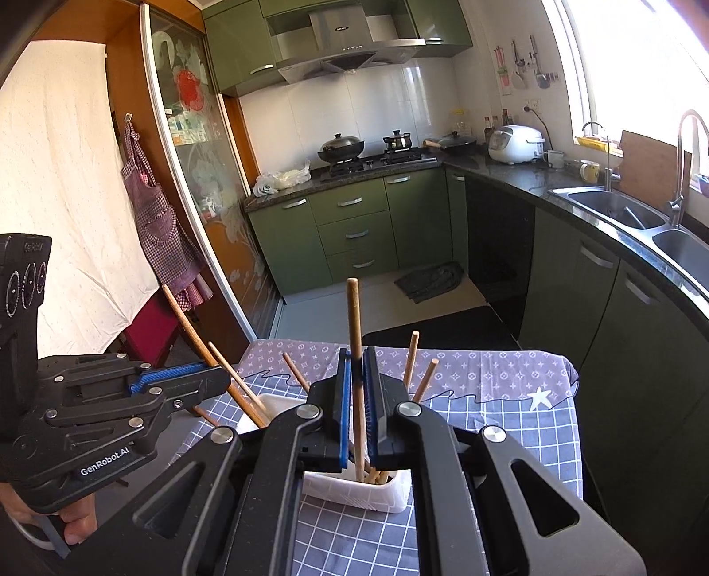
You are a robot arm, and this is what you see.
Query: distance from camera to the round wooden stick located at (354, 337) (metres)? No need to be exact.
Result: 0.1 m
Query: whats closer to the camera the white holder located at (354, 490) or point (321, 238)
Result: the white holder located at (354, 490)
Query: Give me the range from the camera to point (369, 91). Report lengths in metres. No need to be exact.
Result: 1.6 m
Query: Measure the straight-line distance from point (321, 238) to the white holder located at (354, 490). Report lengths in metres. No need to be exact.
Result: 1.6 m
Query: What depth does the camera see point (467, 312) at (metres)? No need to be exact.
Result: 1.5 m
Query: Kindly provide the distance between the round wooden stick located at (354, 337) and point (294, 82). Report lengths in metres. No need to be exact.
Result: 2.2 m
Query: Does the camera see point (350, 158) at a greater distance than point (146, 223)?
Result: yes
